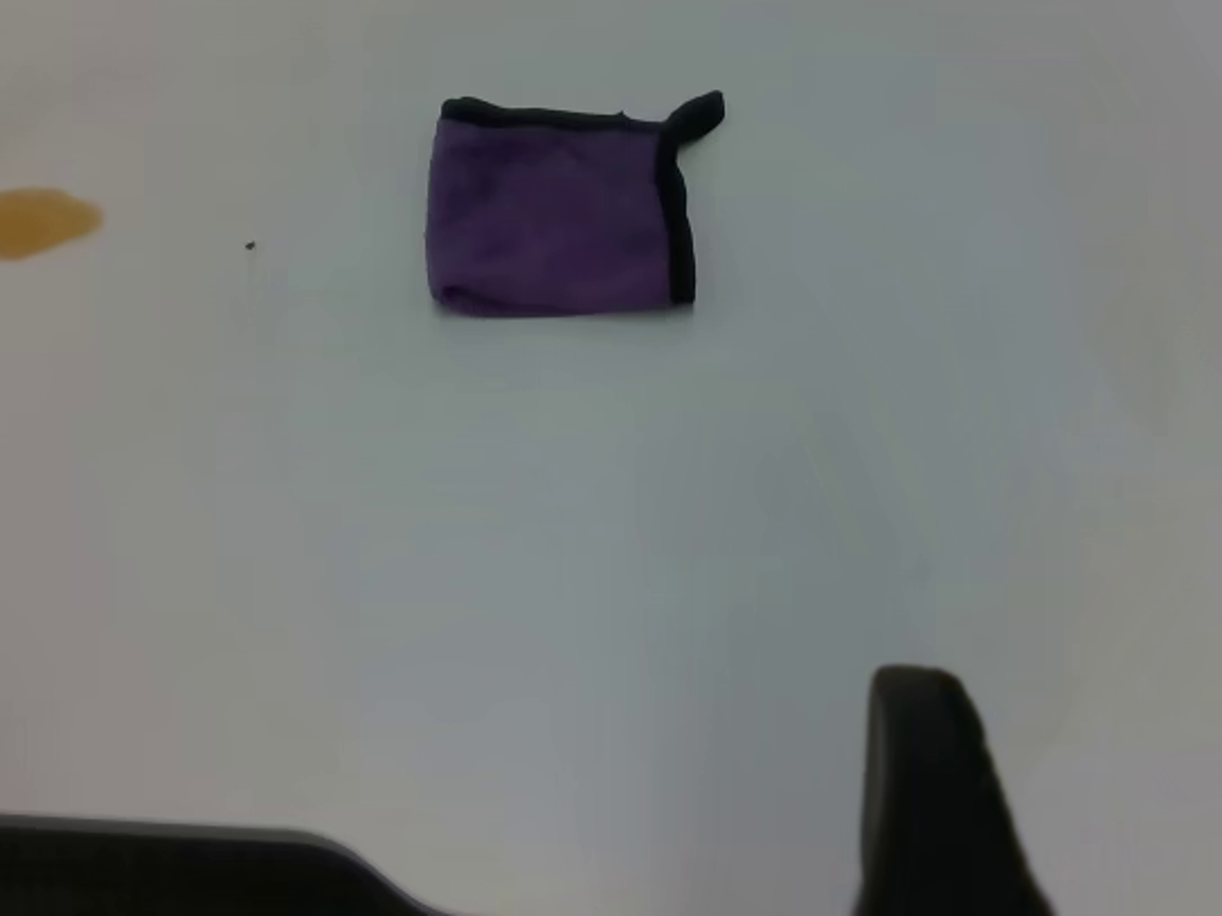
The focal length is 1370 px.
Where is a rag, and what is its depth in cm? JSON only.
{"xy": [563, 208], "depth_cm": 59.1}
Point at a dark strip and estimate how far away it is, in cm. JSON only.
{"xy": [133, 874], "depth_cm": 45.0}
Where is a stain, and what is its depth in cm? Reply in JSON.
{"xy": [32, 226], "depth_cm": 59.2}
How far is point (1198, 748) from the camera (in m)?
0.483
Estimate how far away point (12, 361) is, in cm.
55.5
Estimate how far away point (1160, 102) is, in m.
0.652
